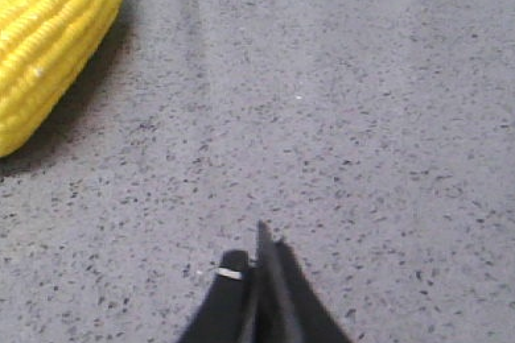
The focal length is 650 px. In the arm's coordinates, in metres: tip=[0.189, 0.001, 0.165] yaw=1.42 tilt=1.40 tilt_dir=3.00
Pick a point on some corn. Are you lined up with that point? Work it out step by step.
Corn: at (15, 58)
Going straight down, the gripper lands: below the picture
Error right in the picture ≈ -0.092 m
Error up in the picture ≈ 0.139 m
Picture right, in the arm's axes = (cos(yaw), sin(yaw)) = (cos(1.42), sin(1.42)) = (0.150, 0.989)
Picture up, in the arm's axes = (-sin(yaw), cos(yaw)) = (-0.989, 0.150)
Move = error right * picture right + error up * picture up = -0.092 * (0.150, 0.989) + 0.139 * (-0.989, 0.150) = (-0.151, -0.070) m
New position = tip + move = (0.189, 0.001) + (-0.151, -0.070) = (0.038, -0.069) m
Distance to move = sqrt((-0.151)^2 + (-0.070)^2) = 0.166 m
Lined up (within 0.02 m)? 0.166 >= 0.02, so no
